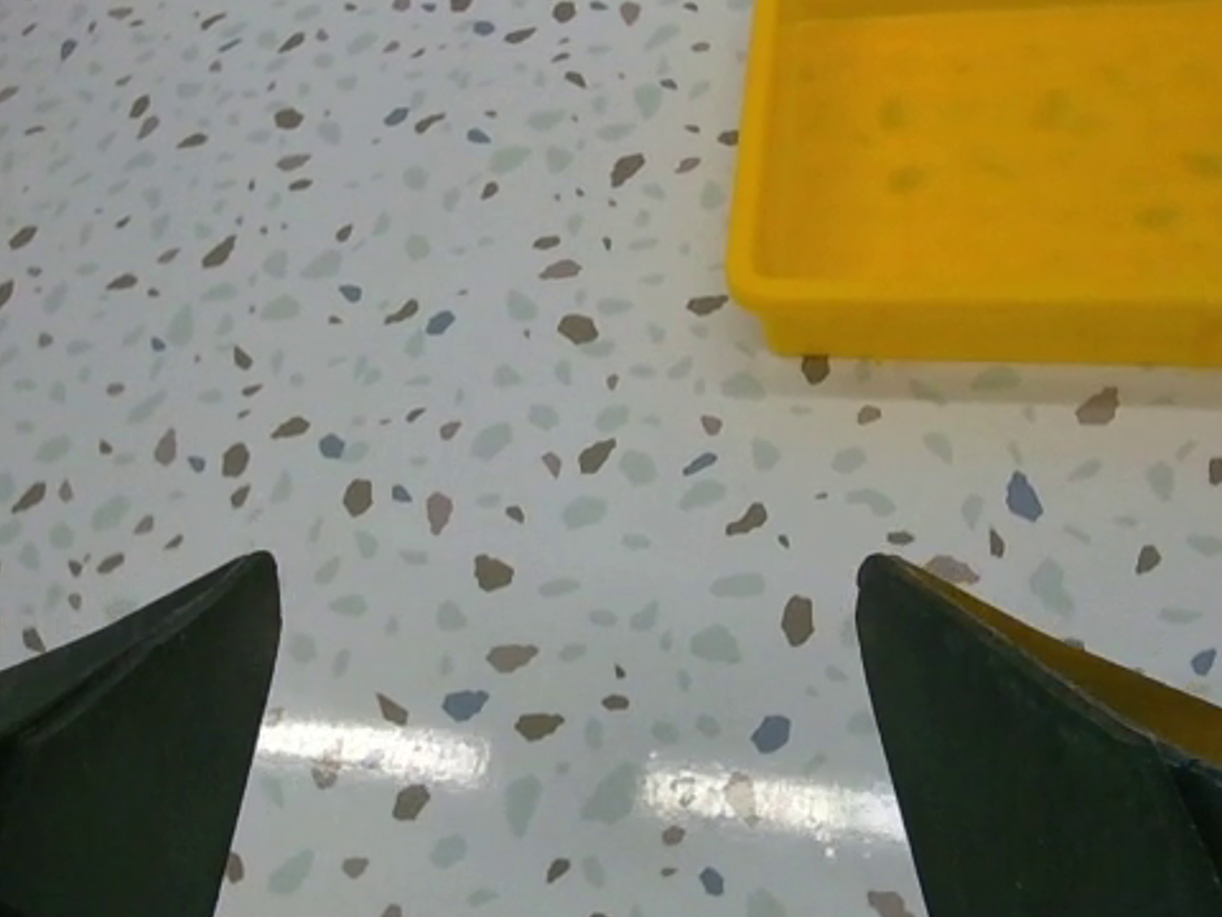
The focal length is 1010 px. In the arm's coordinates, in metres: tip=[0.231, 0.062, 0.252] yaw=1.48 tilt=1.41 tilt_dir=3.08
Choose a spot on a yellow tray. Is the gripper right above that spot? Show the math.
Yellow tray: pixel (1055, 126)
Spot straight below the gripper: (717, 848)
Gap right in the picture ≈ 0.187 m
Gap up in the picture ≈ 0.320 m
Picture right, in the arm's axes = (cos(yaw), sin(yaw)) = (cos(1.48), sin(1.48)) = (0.091, 0.996)
Picture up, in the arm's axes = (-sin(yaw), cos(yaw)) = (-0.996, 0.091)
Move = gap right × picture right + gap up × picture up = 0.187 × (0.091, 0.996) + 0.320 × (-0.996, 0.091) = (-0.302, 0.215) m
Goal = tip + move = (0.231, 0.062) + (-0.302, 0.215) = (-0.071, 0.277) m
Distance to move = √((-0.302)² + 0.215²) = 0.371 m
Lined up (within 0.02 m)? 0.371 ≥ 0.02, so no
